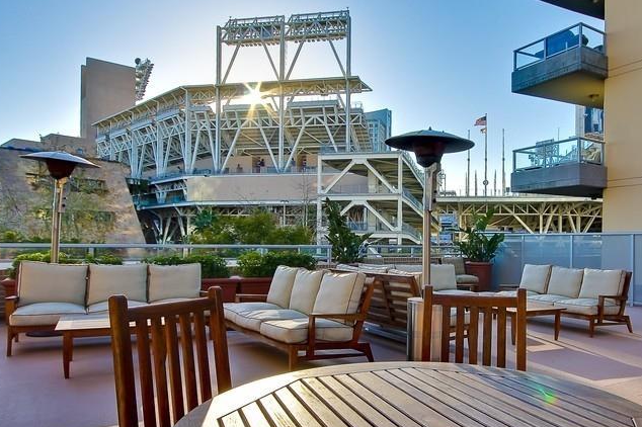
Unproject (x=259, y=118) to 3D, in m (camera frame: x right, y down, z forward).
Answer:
(-4.55, -7.36, 41.25)

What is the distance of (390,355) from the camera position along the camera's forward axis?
546 cm

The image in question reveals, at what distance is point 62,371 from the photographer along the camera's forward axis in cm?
504

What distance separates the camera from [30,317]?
5735mm

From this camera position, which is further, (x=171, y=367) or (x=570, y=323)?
(x=570, y=323)

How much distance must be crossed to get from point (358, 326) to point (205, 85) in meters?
38.1

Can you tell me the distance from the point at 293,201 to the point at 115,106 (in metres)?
28.4

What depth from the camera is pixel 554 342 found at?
5.90 m

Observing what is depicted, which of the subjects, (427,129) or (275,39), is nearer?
(427,129)

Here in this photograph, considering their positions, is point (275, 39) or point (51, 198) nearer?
point (51, 198)

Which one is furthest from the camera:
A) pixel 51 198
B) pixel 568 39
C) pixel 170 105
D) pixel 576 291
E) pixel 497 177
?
pixel 497 177

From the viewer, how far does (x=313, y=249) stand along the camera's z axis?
9.76m

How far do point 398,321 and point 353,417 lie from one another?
14.1 ft

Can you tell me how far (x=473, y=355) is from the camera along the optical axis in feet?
7.56

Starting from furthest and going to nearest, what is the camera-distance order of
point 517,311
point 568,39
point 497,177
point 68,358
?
point 497,177, point 568,39, point 68,358, point 517,311

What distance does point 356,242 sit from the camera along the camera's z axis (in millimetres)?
10458

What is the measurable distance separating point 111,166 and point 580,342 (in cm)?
2695

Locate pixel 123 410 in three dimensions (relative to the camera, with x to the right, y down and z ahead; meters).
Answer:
(-0.61, 0.62, 1.66)

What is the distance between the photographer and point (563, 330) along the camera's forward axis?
672cm

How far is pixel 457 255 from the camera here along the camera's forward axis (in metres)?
12.2

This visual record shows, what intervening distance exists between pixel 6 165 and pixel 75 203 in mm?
7112

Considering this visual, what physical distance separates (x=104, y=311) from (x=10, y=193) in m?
21.4

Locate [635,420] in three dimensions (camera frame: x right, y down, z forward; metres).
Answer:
(0.91, 0.60, 1.33)
